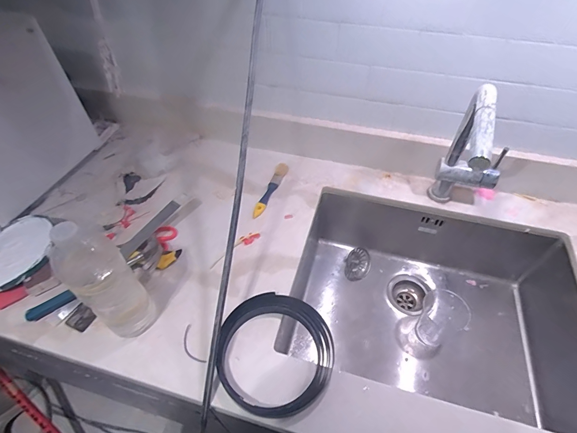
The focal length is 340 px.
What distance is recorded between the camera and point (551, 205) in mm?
774

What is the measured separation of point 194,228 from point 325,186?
321mm

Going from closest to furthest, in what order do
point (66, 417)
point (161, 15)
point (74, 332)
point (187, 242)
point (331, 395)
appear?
1. point (331, 395)
2. point (74, 332)
3. point (187, 242)
4. point (161, 15)
5. point (66, 417)

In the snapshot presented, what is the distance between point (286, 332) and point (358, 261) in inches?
10.90

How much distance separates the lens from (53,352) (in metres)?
0.579

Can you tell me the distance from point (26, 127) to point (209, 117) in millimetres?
447

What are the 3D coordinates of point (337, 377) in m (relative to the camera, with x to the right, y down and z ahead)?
(0.079, 0.259, 0.540)

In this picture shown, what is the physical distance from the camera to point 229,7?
28.21 inches

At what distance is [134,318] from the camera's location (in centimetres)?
55.0

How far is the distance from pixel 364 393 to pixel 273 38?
675 mm

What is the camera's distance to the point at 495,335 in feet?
2.662

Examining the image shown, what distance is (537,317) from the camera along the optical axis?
2.606 ft

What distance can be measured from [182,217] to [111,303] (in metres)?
0.286

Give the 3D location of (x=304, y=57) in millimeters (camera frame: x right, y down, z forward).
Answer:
(34, -335, 708)

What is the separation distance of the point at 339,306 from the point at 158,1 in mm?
845

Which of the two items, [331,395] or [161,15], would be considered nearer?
[331,395]

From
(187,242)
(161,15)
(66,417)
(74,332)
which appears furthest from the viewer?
(66,417)

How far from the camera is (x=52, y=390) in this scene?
1.348m

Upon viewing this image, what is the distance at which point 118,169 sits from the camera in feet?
2.800

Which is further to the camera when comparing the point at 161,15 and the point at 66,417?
the point at 66,417

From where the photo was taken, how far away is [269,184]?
32.14 inches

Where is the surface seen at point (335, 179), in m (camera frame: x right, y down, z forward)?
(0.116, -0.091, 0.835)

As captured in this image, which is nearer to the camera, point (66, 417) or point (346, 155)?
point (346, 155)
